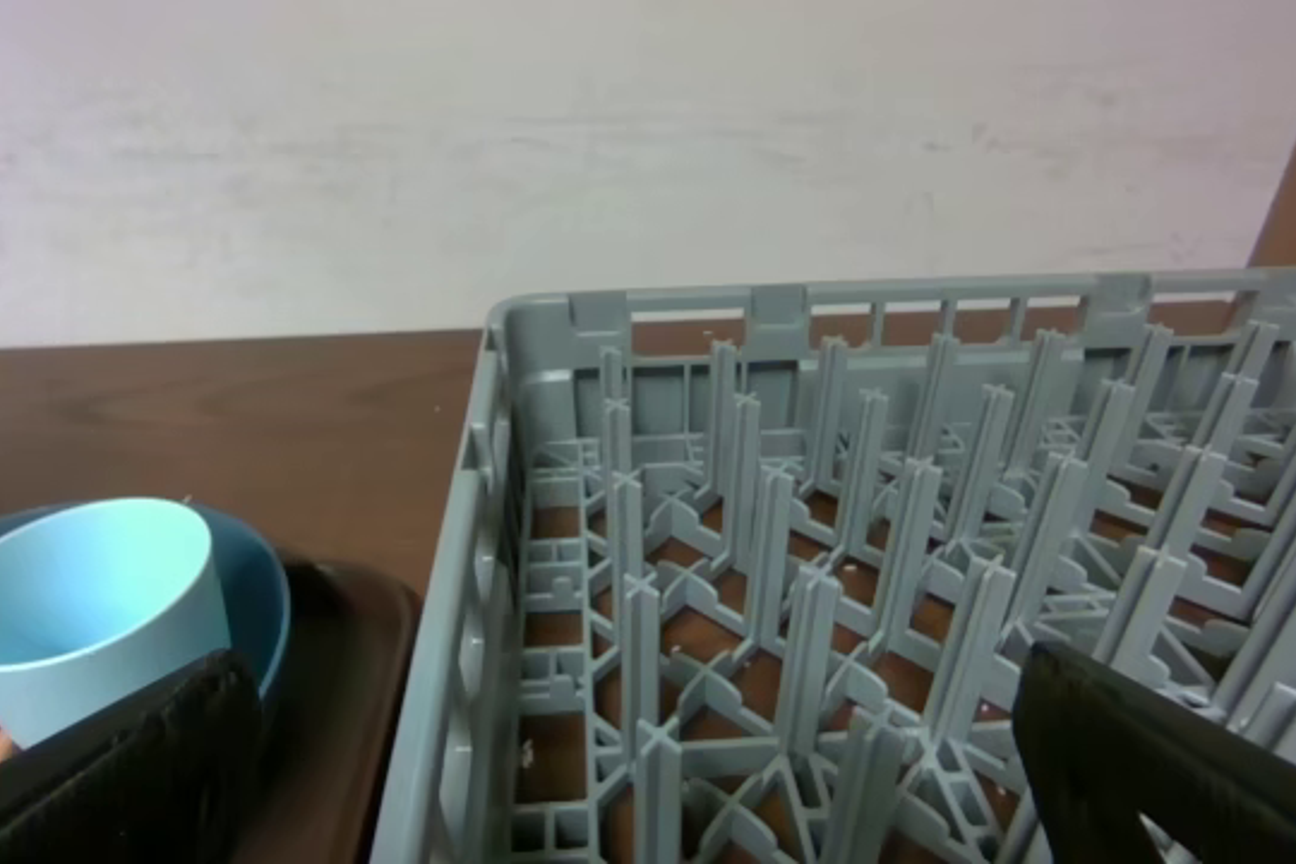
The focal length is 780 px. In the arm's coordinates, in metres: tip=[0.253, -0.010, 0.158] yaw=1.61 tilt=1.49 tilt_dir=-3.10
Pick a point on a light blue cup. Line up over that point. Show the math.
Light blue cup: pixel (80, 608)
Going straight down, the gripper lands: below the picture
Offset right in the picture ≈ -0.192 m
Offset up in the picture ≈ 0.139 m
Picture right, in the arm's axes = (cos(yaw), sin(yaw)) = (cos(1.61), sin(1.61)) = (-0.039, 0.999)
Picture up, in the arm's axes = (-sin(yaw), cos(yaw)) = (-0.999, -0.039)
Move = offset right × picture right + offset up × picture up = -0.192 × (-0.039, 0.999) + 0.139 × (-0.999, -0.039) = (-0.131, -0.197) m
New position = tip + move = (0.253, -0.010) + (-0.131, -0.197) = (0.122, -0.207) m
Distance to move = √((-0.131)² + (-0.197)²) = 0.237 m
Lined up before moving (within 0.02 m)? 0.237 ≥ 0.02, so no
